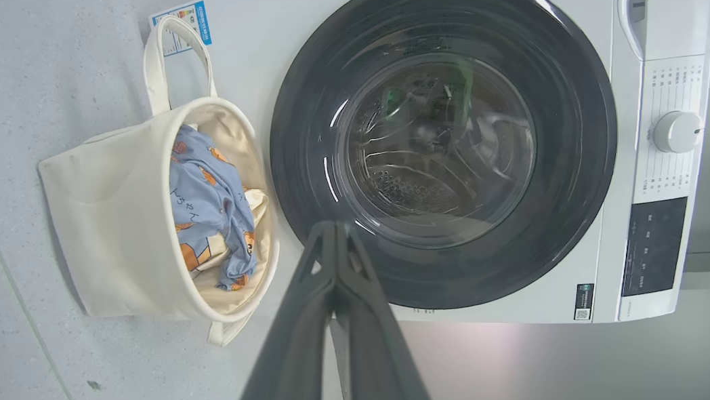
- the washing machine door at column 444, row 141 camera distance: 538 millimeters
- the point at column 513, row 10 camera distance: 419 millimeters
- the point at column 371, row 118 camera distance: 549 millimeters
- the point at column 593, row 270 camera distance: 533 millimeters
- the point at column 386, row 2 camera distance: 433 millimeters
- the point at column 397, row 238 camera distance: 566 millimeters
